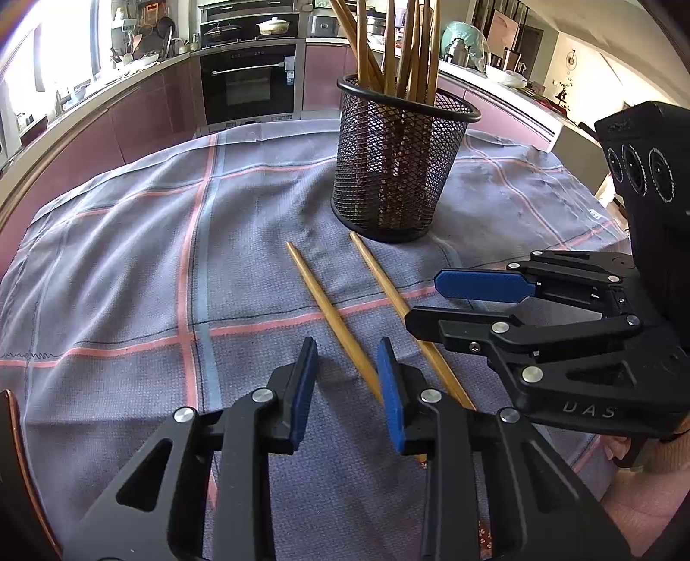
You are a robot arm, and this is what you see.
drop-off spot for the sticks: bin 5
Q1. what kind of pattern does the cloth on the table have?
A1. it has crossing pink and light blue stripes on a grey-blue background.

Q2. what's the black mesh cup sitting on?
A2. the cloth-covered table

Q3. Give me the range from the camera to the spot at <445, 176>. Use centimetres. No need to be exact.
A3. It's 15 cm away.

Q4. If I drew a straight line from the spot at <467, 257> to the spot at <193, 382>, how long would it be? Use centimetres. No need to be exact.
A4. It's about 19 cm.

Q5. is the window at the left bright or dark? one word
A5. bright

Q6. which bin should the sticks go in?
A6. the sticks should go in bin 5.

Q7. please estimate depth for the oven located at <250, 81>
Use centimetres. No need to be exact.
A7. I'd say 156 cm.

